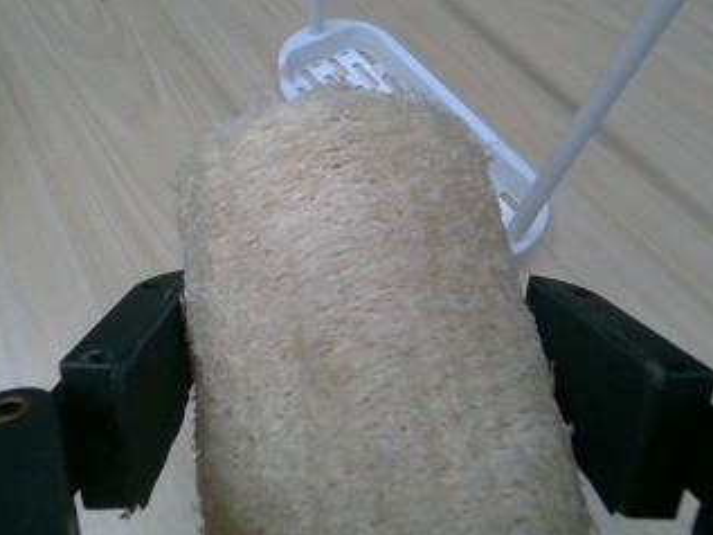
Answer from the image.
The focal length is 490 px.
Query: Give the depth of the spot at column 441, row 322 relative to the camera. Answer in cm. Answer in a sentence.
Result: In camera coordinates, the spot at column 441, row 322 has a depth of 7.1 cm.
Query: Tell me how far into the scene the spot at column 100, row 461 sits, measured from the camera. Answer in cm. Answer in a sentence.
Result: The estimated depth of the spot at column 100, row 461 from the camera is 6.5 cm.
Query: From the spot at column 441, row 322, how far is the spot at column 403, row 156 in cm? Answer in a sentence.
Result: From the spot at column 441, row 322 to the spot at column 403, row 156 it is 2.7 cm.
Query: Need the closer of the spot at column 673, row 410 and the spot at column 19, row 268 to the camera. Answer in a sentence.
Result: Measured from the camera, the closer of the spot at column 673, row 410 and the spot at column 19, row 268 is the spot at column 673, row 410.
Query: closer one? the spot at column 217, row 102 / the spot at column 403, row 156
Answer in a sentence.
Result: The spot at column 217, row 102 and the spot at column 403, row 156 differ in depth, and the closer of them is the spot at column 403, row 156.
Query: Tell me the distance from the camera to the spot at column 660, row 246. Answer in cm. Answer in a sentence.
Result: From the viewpoint of this photo, the spot at column 660, row 246 is 23.3 cm away.
